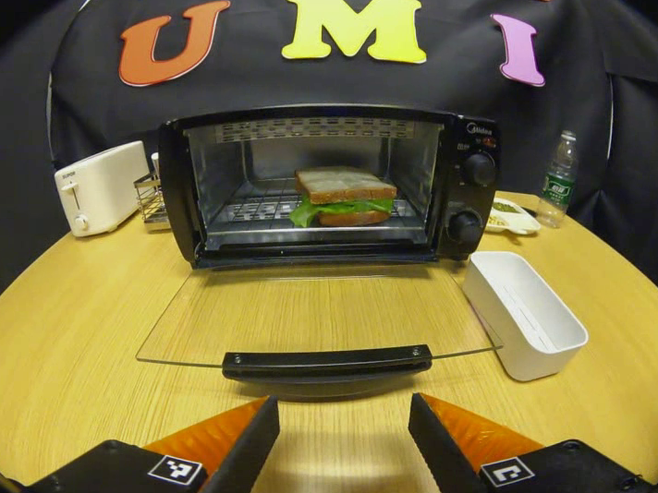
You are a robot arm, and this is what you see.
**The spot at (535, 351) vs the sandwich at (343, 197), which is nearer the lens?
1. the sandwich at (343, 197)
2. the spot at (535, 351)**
2. the spot at (535, 351)

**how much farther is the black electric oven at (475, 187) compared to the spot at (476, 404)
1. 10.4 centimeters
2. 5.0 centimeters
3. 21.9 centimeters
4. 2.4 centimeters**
1. 10.4 centimeters

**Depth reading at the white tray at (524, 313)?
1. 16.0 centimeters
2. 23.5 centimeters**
2. 23.5 centimeters

